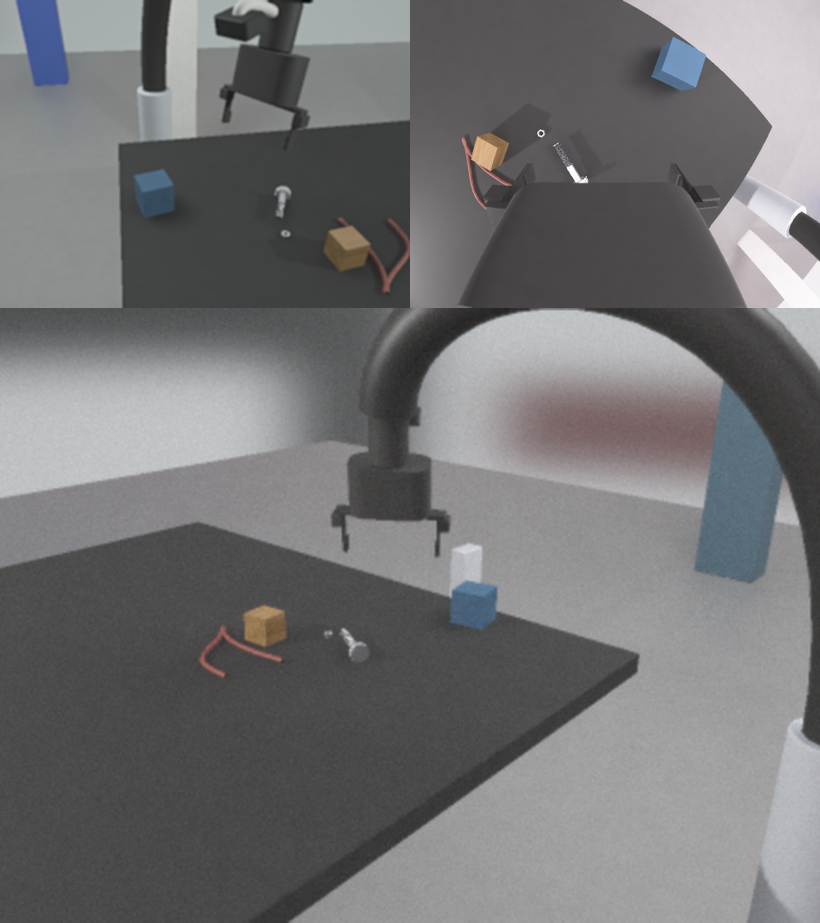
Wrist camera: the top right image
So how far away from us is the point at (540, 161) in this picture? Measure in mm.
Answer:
Around 269 millimetres.
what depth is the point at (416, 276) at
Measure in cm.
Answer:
32.4 centimetres, roughly.
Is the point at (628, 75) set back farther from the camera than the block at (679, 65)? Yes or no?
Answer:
Yes
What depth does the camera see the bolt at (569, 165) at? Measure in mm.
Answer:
I'd estimate 257 millimetres.
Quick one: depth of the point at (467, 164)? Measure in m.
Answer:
Roughly 0.256 metres from the viewpoint.
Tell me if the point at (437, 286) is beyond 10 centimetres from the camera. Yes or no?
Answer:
Yes
